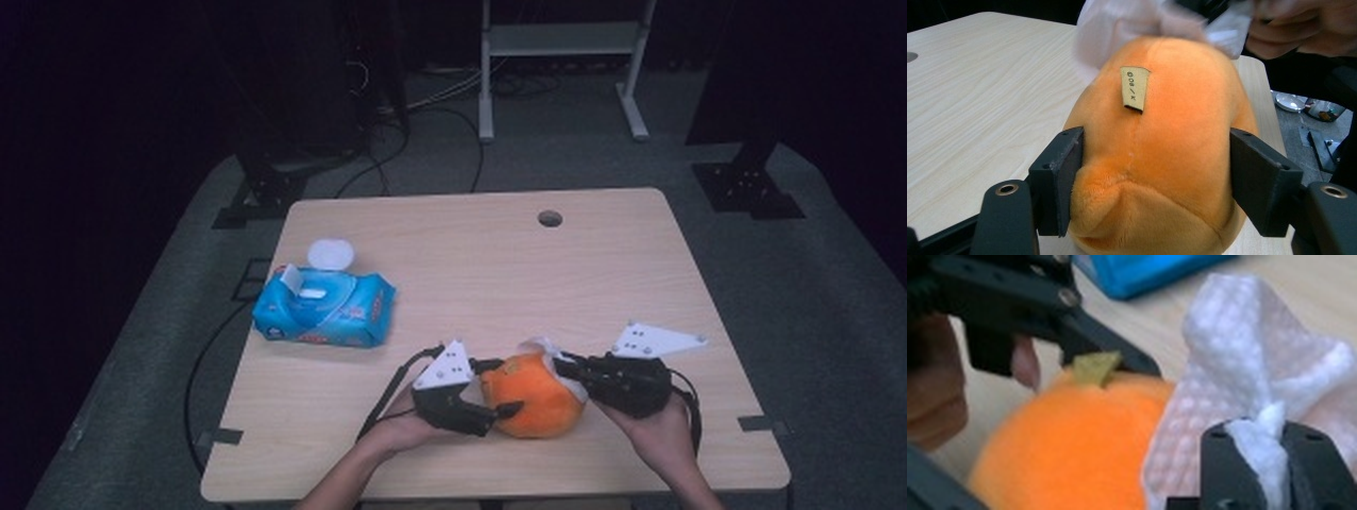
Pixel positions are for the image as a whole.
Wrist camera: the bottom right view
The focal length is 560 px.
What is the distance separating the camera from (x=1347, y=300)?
348 mm

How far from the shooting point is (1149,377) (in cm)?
17.2

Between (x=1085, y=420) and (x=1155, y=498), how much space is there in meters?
0.037

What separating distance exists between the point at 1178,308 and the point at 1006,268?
177 mm

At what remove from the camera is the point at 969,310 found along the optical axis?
0.209 metres

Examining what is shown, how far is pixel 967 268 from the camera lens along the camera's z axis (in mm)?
207

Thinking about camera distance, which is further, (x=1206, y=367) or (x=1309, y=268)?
(x=1309, y=268)

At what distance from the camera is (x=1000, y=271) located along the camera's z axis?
20.9cm

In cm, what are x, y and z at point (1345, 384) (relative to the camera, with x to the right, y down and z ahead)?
(5.0, 0.0, 12.6)

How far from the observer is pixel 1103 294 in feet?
1.348

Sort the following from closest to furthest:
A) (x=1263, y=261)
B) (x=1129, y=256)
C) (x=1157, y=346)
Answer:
(x=1157, y=346) < (x=1129, y=256) < (x=1263, y=261)

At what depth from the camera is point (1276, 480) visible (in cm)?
8.8

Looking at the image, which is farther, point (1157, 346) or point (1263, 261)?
point (1263, 261)

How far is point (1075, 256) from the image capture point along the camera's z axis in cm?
43.3

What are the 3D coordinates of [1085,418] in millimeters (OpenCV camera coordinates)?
(-11, 9, 145)

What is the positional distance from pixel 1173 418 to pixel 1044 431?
3.8cm

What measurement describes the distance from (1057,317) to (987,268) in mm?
31

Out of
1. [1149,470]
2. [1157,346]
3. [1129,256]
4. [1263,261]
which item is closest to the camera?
[1149,470]

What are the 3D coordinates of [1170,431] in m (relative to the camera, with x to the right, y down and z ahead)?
(0.009, 0.011, 0.126)

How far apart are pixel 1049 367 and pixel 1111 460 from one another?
0.765ft

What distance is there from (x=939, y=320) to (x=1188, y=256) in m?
0.202

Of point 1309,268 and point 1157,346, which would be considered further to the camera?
point 1309,268

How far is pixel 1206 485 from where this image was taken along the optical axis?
0.266 ft
